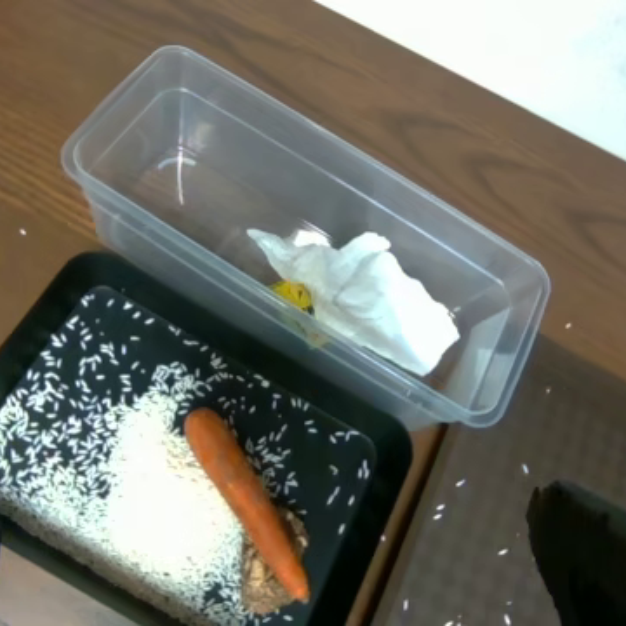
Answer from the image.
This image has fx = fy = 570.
forward distance from the fingertips along the approach axis to the carrot (mm) = 214
the brown tray at (585, 433) lateral displacement from the fingertips (mm) = 257 to the right
remaining stroke from fingertips to the brown tray at (585, 433) (mm) = 294
L/R offset from the gripper to the carrot (mm) = 31 to the left
the black tray at (94, 270) L/R of the fingertips = left
